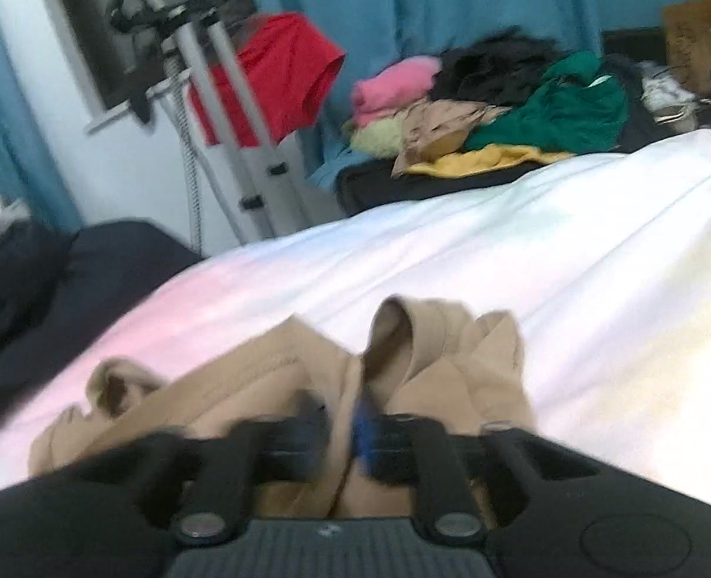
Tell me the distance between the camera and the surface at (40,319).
30.1 centimetres
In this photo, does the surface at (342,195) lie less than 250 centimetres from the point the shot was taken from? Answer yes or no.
yes
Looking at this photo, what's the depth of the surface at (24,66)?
115.3 centimetres
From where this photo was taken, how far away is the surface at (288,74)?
88.1 centimetres
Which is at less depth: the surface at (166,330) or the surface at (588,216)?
the surface at (588,216)
